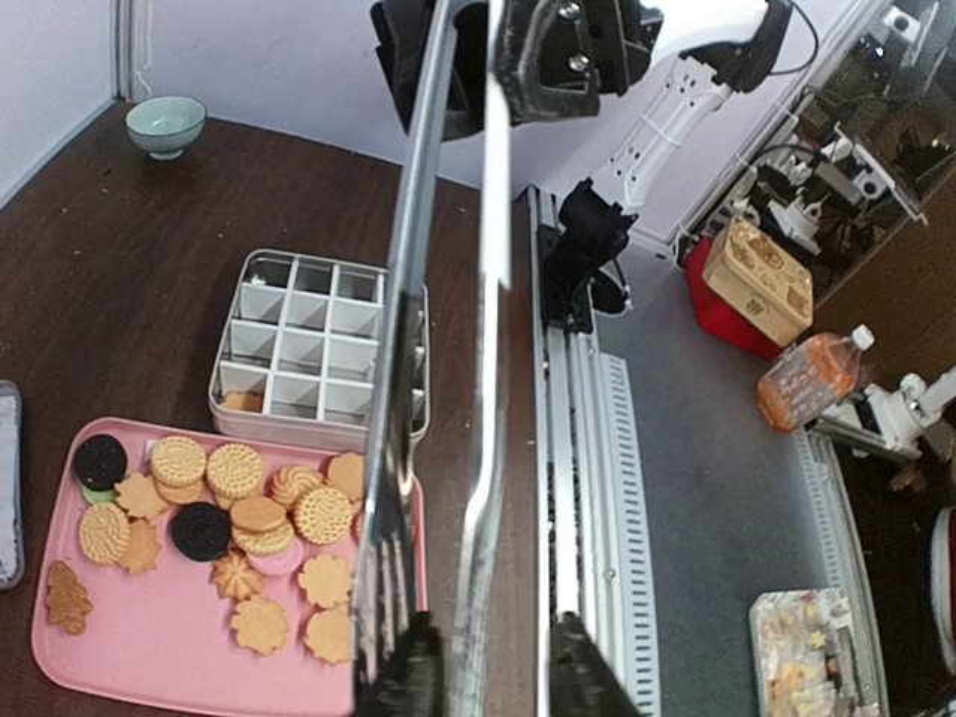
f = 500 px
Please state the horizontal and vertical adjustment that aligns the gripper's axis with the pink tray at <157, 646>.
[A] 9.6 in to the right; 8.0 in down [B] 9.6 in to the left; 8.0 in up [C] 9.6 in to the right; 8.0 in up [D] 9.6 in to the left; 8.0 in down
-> D
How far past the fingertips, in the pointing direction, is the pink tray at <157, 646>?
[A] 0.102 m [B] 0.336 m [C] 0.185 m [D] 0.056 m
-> A
